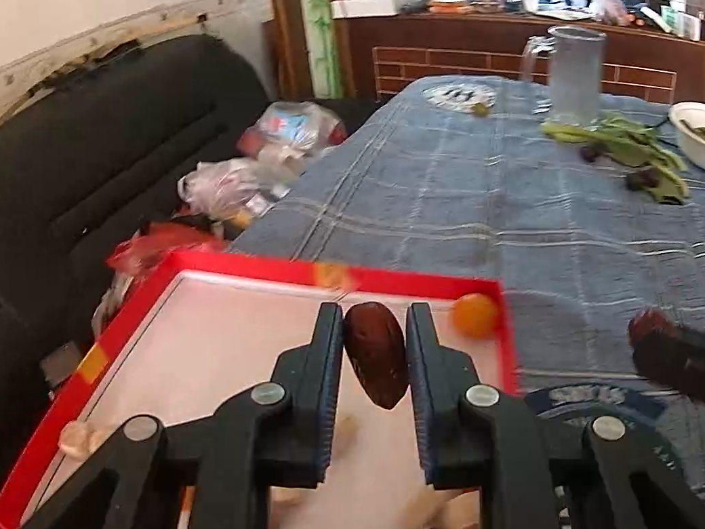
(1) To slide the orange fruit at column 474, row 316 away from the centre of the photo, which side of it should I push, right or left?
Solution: left
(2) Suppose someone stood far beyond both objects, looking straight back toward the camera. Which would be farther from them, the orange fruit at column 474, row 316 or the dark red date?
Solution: the dark red date
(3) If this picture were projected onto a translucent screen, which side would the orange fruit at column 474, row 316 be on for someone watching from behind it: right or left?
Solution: left
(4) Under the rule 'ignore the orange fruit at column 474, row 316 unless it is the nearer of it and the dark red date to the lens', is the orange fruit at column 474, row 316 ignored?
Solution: yes
